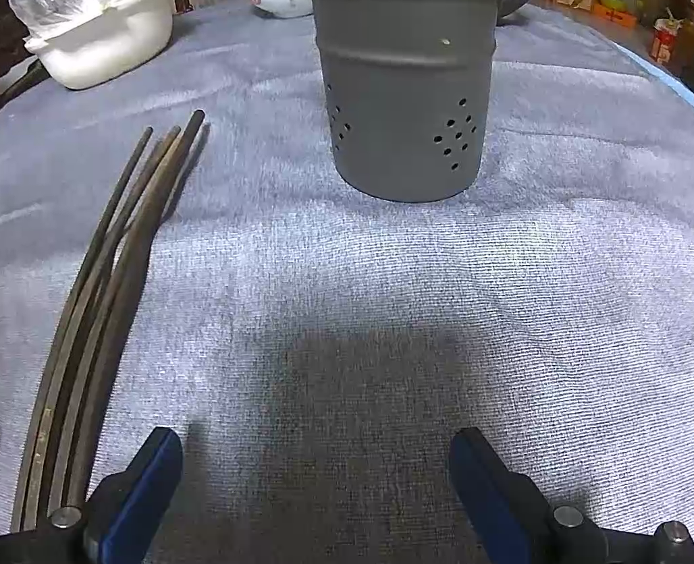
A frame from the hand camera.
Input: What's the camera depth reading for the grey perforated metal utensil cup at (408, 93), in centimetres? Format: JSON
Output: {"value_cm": 14.1}
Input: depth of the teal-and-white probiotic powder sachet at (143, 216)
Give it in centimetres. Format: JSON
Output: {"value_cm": null}
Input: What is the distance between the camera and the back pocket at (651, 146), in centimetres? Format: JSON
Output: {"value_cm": null}
